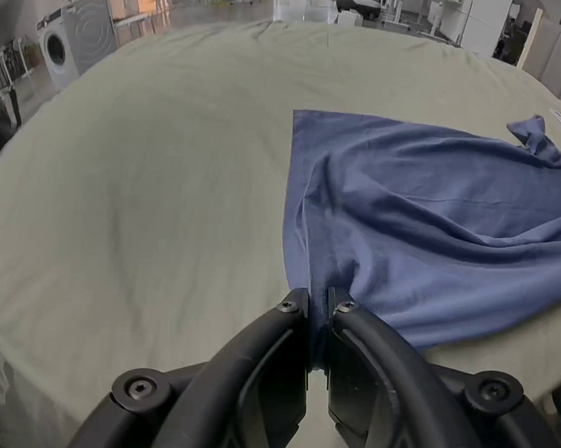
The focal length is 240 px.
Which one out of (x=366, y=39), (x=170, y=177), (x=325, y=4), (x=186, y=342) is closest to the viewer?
(x=186, y=342)

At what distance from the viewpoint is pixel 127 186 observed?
25.7 cm

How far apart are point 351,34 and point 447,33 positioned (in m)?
3.73

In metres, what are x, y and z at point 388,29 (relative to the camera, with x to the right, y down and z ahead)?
(1.449, -2.707, 2.398)

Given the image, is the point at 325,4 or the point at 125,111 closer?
the point at 125,111

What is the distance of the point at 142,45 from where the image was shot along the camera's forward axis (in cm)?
64.5

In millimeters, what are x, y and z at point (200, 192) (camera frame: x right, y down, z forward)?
(-84, -31, 248)

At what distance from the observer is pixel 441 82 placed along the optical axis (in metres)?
0.41

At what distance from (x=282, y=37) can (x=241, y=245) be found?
0.65 m

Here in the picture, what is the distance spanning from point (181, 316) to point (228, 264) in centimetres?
5.9

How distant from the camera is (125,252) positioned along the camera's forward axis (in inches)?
8.27

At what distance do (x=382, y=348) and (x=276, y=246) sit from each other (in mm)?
153

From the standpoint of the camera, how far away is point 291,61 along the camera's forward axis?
44.3 cm

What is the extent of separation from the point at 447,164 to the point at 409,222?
0.379 feet

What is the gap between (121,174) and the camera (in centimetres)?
26.8

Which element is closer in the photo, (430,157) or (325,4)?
(430,157)

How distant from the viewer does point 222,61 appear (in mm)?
459

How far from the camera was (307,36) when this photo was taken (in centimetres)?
57.1

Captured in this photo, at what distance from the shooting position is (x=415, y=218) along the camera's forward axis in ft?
0.59

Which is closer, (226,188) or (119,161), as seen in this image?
(226,188)

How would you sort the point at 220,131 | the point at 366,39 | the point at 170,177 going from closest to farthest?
the point at 170,177 → the point at 220,131 → the point at 366,39

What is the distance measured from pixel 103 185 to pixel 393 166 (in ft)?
1.13

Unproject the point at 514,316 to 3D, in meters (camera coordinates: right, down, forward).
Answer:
(0.176, 0.085, 0.122)
